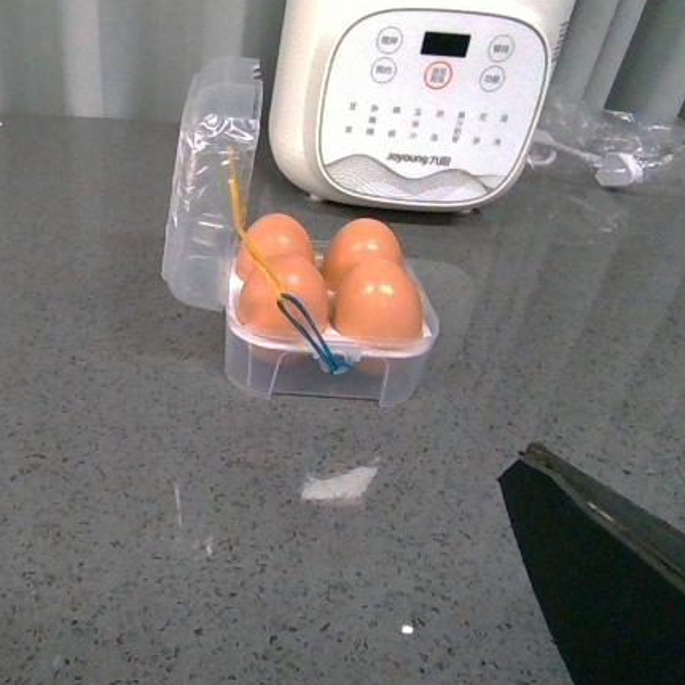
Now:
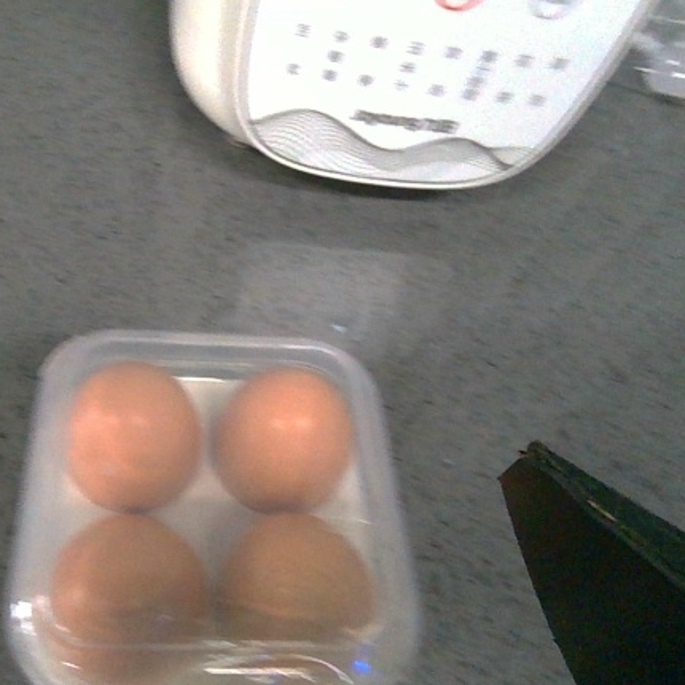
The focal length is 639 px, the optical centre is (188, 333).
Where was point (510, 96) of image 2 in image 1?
[479, 139]
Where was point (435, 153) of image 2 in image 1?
[441, 180]
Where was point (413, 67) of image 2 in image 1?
[418, 124]
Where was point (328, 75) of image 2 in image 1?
[369, 132]
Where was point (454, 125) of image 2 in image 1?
[449, 159]
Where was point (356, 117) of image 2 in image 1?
[389, 157]
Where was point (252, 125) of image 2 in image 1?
[325, 167]
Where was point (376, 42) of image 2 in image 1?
[395, 110]
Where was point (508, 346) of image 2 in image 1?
[506, 283]
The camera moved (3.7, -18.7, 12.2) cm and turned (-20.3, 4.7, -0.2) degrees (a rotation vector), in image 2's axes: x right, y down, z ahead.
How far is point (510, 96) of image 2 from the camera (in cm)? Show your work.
Same point in image 1: (479, 139)
Lens distortion: small
With the camera's turn undone = (479, 139) rotated by (20.3, -4.7, 0.2) degrees = (468, -136)
Disparity in y = -136 - 96 = -232 px
Pixels from centre = -136 - 333 = -469 px
Depth = (focal length * move down - pixels from centre * move ahead) / disparity = (639 * (-18.7) - (-469) * 12.2) / (-232) = (-11949.3 - (-5721.8)) / (-232) = -6227.5 / (-232) = 26.8 cm
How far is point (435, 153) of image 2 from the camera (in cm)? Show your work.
Same point in image 1: (441, 180)
Lens distortion: small
With the camera's turn undone = (441, 180) rotated by (20.3, -4.7, 0.2) degrees = (419, -83)
Disparity in y = -83 - 153 = -236 px
Pixels from centre = -83 - 333 = -416 px
Depth = (focal length * move down - pixels from centre * move ahead) / disparity = (639 * (-18.7) - (-416) * 12.2) / (-236) = (-11949.3 - (-5075.2)) / (-236) = -6874.1 / (-236) = 29.1 cm
